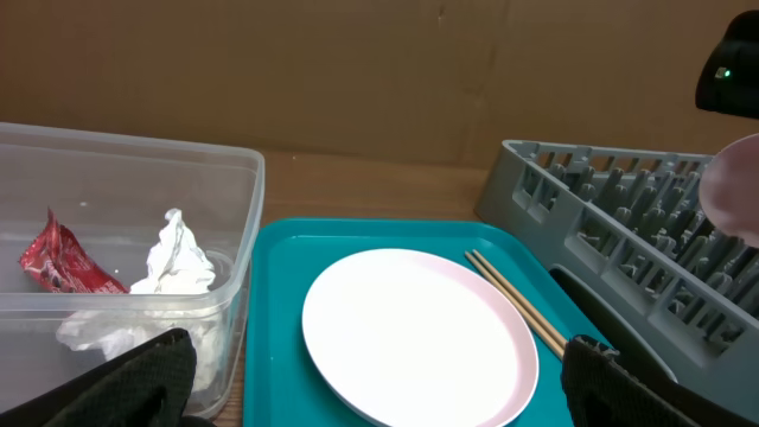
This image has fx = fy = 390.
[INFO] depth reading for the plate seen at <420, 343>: 12.2 inches
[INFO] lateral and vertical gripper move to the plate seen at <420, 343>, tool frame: right 1.3 inches and down 6.2 inches
